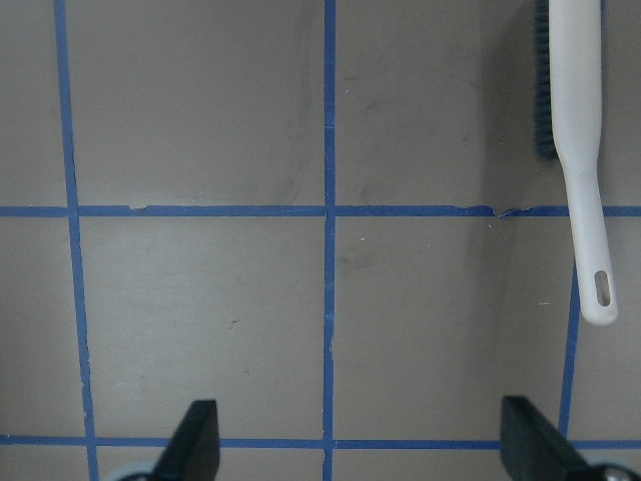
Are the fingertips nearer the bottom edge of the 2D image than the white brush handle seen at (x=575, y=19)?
Yes.

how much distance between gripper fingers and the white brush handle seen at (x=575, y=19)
From the end effector fingertips to the white brush handle seen at (x=575, y=19) it is 35.5 centimeters.

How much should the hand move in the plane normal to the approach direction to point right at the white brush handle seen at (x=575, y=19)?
In the tool frame, pointing the fingers straight at the white brush handle seen at (x=575, y=19) calls for a shift of 18.4 centimeters to the right and 21.1 centimeters up.

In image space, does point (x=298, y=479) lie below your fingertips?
Yes.

